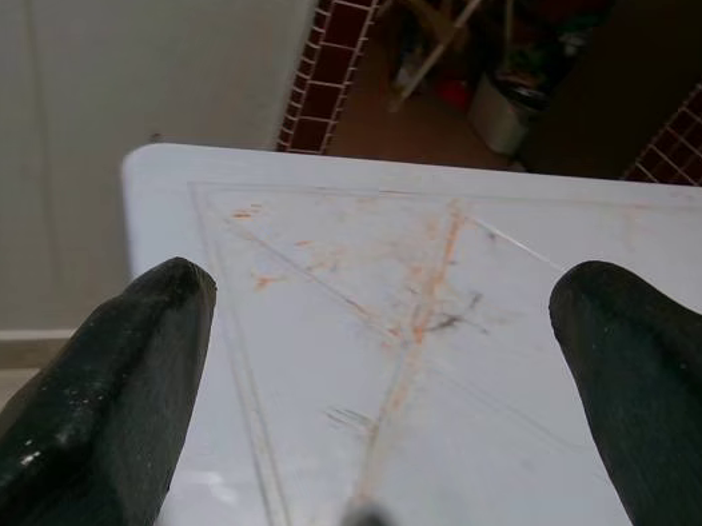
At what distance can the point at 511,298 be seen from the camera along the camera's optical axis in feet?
0.853

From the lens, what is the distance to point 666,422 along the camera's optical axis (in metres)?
0.072

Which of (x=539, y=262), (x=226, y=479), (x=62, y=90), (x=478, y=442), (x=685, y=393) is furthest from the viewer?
(x=62, y=90)

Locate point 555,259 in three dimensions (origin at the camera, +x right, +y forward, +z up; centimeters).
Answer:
(11.2, 29.8, 0.2)

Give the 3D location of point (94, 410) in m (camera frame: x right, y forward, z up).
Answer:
(-0.028, 0.058, -0.016)

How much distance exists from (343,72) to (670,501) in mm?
635

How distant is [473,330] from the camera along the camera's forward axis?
0.768 ft

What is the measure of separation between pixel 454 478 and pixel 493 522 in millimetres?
17

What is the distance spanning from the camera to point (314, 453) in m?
0.167

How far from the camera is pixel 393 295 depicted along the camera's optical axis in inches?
9.13

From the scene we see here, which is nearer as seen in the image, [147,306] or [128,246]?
[147,306]

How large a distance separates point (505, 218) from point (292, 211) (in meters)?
0.130

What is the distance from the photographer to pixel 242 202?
24.1 cm

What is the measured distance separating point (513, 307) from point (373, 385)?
0.093m

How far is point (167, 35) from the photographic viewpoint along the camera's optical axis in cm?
58.2

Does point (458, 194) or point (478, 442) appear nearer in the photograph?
point (478, 442)

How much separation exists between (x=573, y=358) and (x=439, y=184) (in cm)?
22.3

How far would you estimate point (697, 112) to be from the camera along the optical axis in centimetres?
109.4

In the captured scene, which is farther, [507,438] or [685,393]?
[507,438]

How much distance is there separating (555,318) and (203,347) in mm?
67

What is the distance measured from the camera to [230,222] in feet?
0.753

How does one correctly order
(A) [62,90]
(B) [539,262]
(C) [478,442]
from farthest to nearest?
(A) [62,90] > (B) [539,262] > (C) [478,442]

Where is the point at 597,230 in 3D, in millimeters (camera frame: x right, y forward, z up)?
(153, 339, 21)
